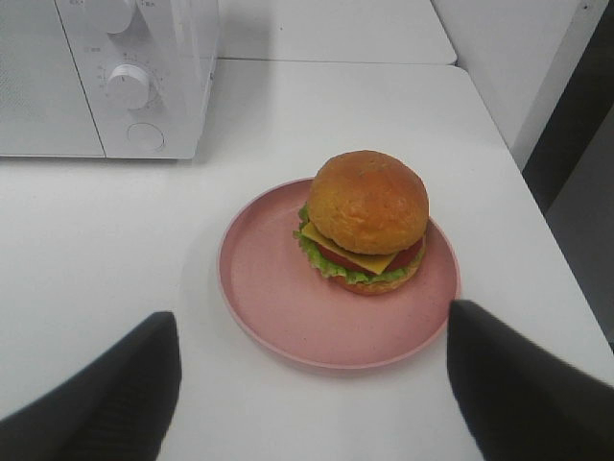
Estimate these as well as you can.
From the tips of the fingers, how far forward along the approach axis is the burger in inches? About 8.8 inches
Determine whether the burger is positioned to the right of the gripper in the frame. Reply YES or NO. YES
